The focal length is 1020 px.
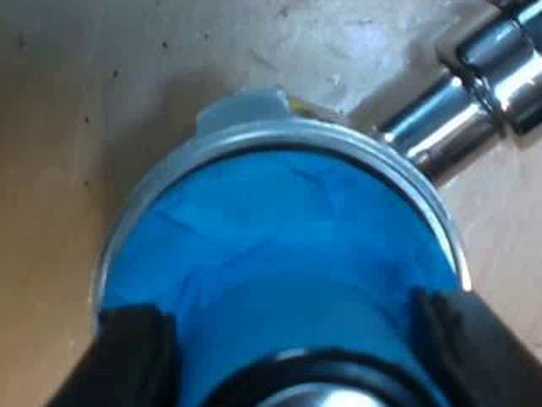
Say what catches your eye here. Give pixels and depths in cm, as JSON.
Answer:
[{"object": "tamper", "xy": [284, 230], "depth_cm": 12.9}, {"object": "holder", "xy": [426, 186], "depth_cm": 15.4}]

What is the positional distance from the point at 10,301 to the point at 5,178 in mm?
23

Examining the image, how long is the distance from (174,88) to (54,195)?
0.030 m

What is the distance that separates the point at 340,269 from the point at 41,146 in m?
0.090

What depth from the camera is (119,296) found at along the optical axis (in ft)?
0.445

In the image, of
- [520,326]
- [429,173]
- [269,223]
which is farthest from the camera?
[520,326]

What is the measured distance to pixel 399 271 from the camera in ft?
0.425

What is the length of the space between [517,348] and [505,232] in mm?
103

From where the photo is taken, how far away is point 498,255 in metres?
0.202

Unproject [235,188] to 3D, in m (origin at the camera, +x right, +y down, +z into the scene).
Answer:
(-0.005, -0.002, 0.136)

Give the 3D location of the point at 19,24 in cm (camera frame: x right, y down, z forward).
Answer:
(-4.7, -3.3, 18.8)

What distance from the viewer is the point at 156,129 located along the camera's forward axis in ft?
0.633

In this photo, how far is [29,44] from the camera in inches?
7.44

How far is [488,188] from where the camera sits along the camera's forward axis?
0.658 feet

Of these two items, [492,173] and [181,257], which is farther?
[492,173]

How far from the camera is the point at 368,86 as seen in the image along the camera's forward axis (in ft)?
0.643

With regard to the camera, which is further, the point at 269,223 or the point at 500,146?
the point at 500,146

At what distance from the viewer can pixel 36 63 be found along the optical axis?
189 mm
